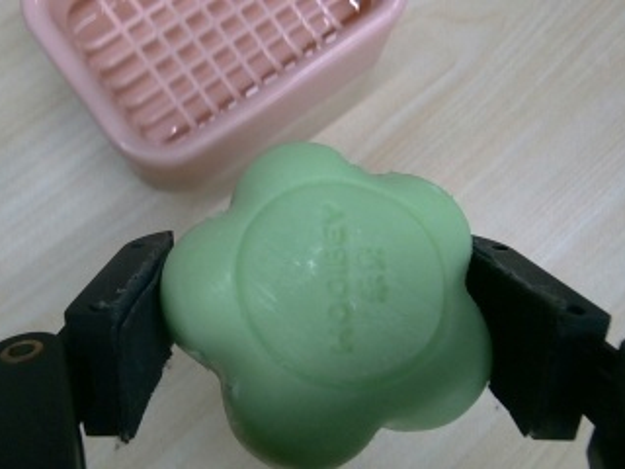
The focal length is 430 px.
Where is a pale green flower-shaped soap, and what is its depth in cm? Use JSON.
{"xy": [319, 307], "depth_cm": 7.1}
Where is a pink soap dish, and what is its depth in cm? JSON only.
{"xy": [196, 73], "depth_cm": 15.8}
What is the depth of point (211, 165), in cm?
15.6
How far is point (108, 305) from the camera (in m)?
0.065
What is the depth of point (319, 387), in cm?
7.1
